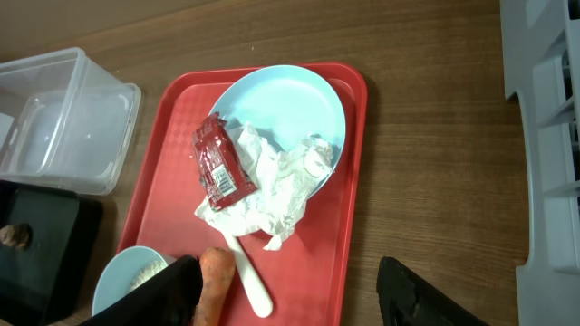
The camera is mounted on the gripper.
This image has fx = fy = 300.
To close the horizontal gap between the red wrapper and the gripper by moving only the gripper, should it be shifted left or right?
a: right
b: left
b
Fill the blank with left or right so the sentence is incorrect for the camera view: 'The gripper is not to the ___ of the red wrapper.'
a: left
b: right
b
